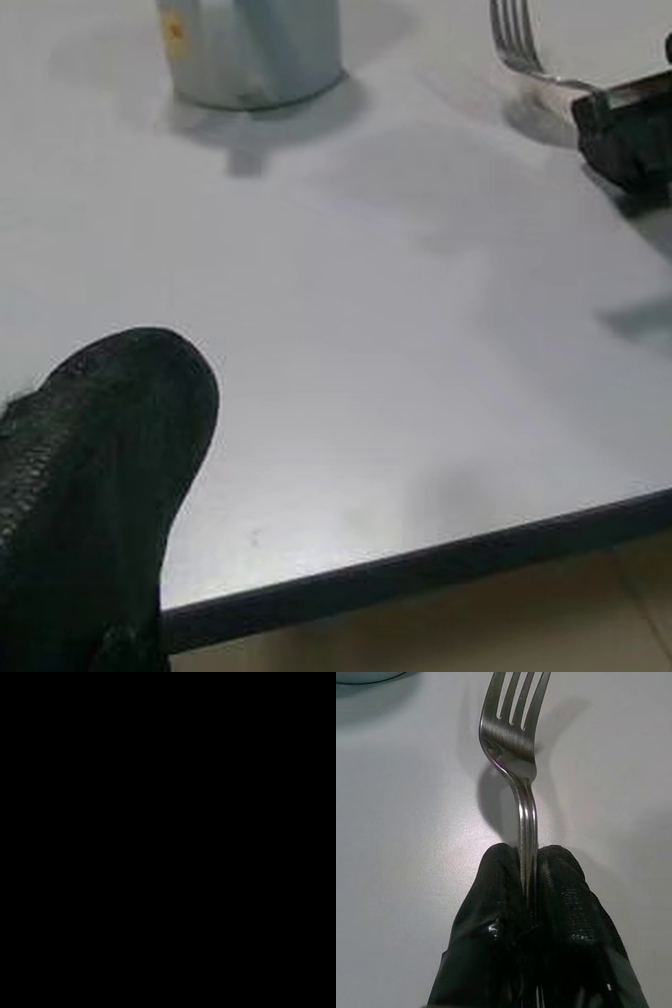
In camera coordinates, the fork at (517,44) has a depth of 40.3 cm.
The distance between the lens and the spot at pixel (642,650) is 86.4 cm.
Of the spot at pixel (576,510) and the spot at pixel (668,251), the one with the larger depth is the spot at pixel (668,251).
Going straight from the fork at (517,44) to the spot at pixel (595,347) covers 20.7 cm.
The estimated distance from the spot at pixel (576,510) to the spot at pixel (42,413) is 15.6 cm.
